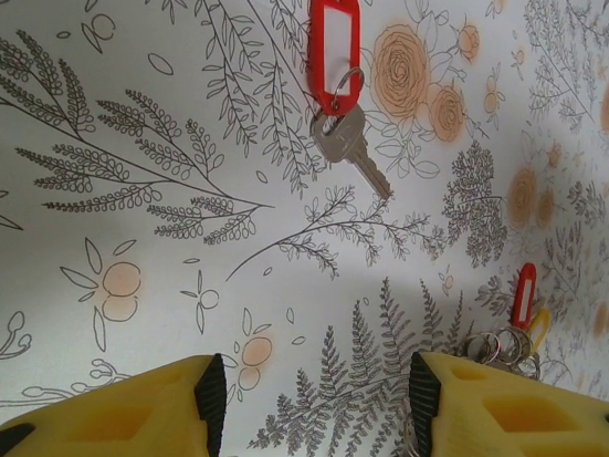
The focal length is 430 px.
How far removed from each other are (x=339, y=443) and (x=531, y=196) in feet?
0.67

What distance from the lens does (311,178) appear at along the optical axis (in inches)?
6.34

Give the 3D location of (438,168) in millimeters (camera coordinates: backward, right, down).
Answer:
(-213, 67, -30)

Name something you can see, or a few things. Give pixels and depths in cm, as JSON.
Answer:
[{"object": "red-tagged silver key", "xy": [336, 39], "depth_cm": 15.4}]

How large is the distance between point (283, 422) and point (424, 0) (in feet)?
0.62

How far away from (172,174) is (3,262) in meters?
0.05

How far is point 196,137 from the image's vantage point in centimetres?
13.0

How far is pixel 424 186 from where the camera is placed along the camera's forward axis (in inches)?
8.21

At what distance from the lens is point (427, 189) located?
0.688 ft

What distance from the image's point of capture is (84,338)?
0.389ft

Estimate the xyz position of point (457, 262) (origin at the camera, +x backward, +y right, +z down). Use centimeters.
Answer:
(-23.9, 8.5, 1.9)

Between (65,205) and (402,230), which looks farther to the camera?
(402,230)

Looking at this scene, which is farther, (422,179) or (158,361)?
(422,179)

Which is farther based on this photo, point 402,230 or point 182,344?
point 402,230

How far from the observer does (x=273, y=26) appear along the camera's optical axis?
0.14 meters

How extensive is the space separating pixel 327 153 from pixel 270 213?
3.3cm

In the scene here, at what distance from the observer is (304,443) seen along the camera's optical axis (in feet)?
0.60

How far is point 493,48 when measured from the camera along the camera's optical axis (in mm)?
229
